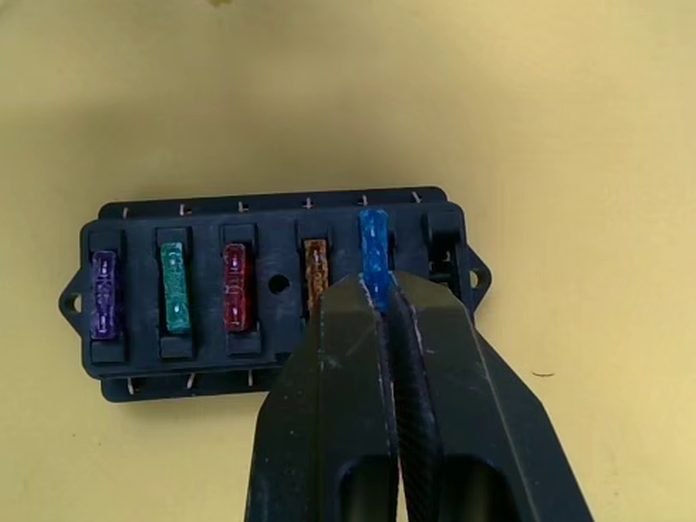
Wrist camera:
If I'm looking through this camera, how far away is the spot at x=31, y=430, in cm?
14.1 cm
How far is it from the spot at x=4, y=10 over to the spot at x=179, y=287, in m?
0.107 m
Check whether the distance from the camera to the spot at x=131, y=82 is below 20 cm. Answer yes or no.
yes
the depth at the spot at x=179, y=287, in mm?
125 mm
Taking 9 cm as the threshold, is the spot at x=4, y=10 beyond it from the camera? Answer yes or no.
yes
